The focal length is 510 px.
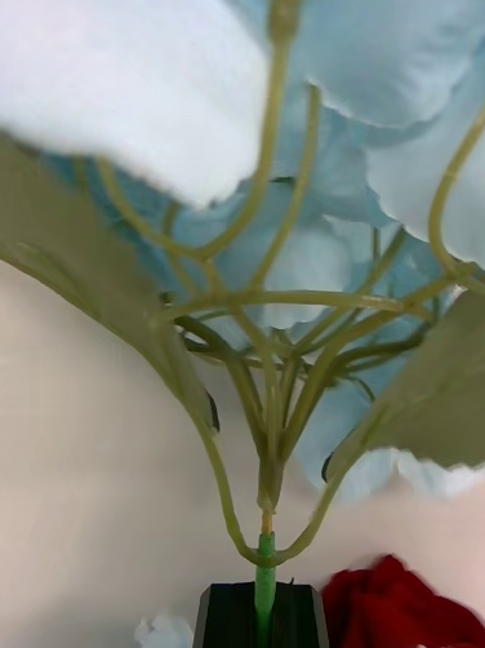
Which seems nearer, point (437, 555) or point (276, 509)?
point (276, 509)

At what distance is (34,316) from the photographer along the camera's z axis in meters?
0.16

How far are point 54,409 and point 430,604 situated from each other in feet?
0.52

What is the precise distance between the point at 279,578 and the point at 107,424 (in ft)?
0.30

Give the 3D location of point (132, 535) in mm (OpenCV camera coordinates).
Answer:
(-39, 75, 178)

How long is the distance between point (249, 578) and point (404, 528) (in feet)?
0.23

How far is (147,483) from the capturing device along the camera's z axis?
0.583 ft

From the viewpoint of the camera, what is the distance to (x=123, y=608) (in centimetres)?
17.8

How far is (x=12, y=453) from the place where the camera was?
0.17 meters

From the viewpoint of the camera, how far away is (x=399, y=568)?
198 mm

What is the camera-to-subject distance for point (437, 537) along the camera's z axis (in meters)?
0.21

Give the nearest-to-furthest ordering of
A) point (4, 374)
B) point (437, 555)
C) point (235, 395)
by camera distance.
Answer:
point (4, 374) → point (235, 395) → point (437, 555)

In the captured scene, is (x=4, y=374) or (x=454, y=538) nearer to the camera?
(x=4, y=374)

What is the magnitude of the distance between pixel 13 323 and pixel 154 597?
0.359ft

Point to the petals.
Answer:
(345, 75)

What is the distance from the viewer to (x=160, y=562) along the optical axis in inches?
7.13

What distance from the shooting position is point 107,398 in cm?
17.2

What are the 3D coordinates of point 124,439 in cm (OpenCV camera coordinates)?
(-4.1, 4.0, 17.5)
